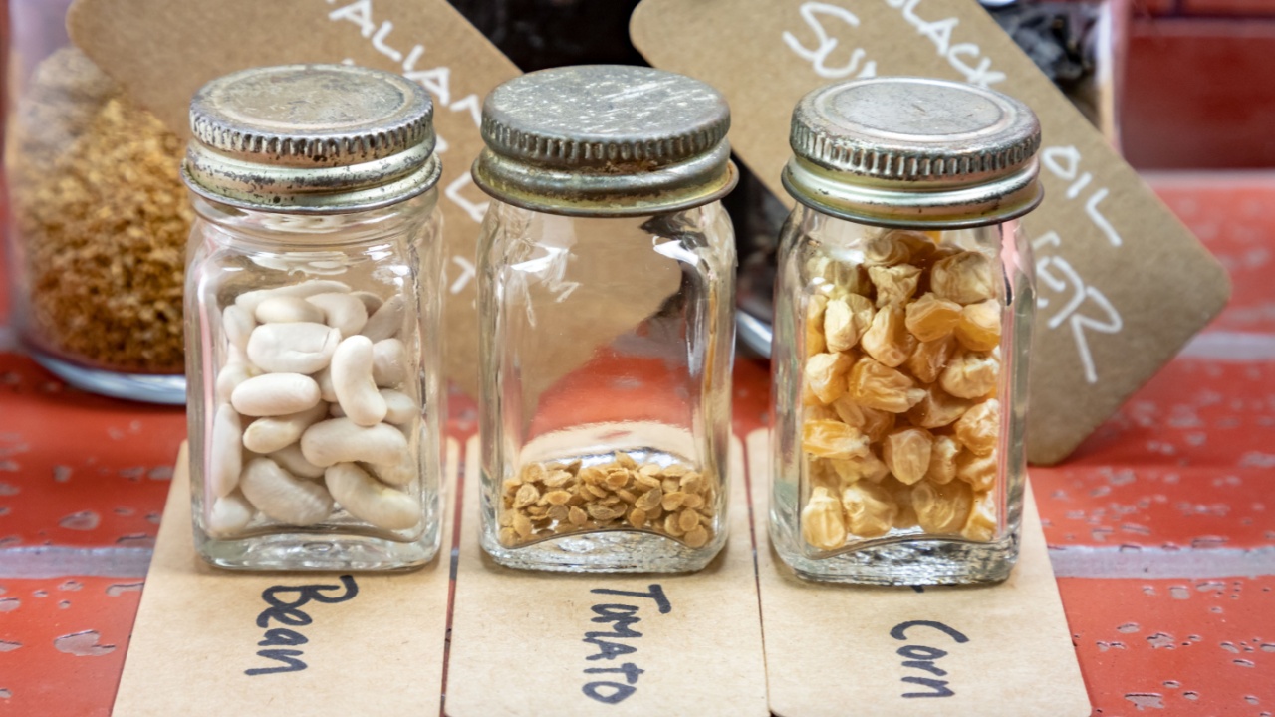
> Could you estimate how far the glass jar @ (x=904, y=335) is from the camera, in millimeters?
Maybe 341 millimeters.
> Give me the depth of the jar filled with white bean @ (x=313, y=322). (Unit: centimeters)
The jar filled with white bean @ (x=313, y=322) sits about 34.5 centimeters away.
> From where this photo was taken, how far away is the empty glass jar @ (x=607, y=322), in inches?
It's 13.9 inches away.
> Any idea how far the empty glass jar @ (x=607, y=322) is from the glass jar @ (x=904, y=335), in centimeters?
About 4.4 centimeters apart.
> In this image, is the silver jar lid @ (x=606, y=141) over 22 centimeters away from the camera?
Yes
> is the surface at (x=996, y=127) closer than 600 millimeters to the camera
Yes
